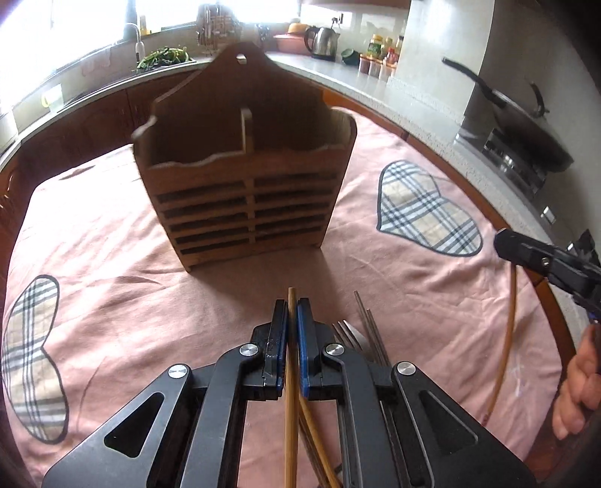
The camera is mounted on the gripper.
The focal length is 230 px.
distance camera pixel (98, 258)
Tell me briefly.
Answer:
7.8 inches, roughly.
How far off is pixel (435, 366) from whoever took this picture? Tell me briefly.
Answer:
Approximately 6.4 inches.
How much is the distance from pixel (435, 366) to pixel (364, 206)? Tell me briefly.
Answer:
About 8.3 inches.
Determine the distance from pixel (342, 272) to pixel (98, 258). Tell me briefly.
Answer:
Straight line: 10.7 inches.
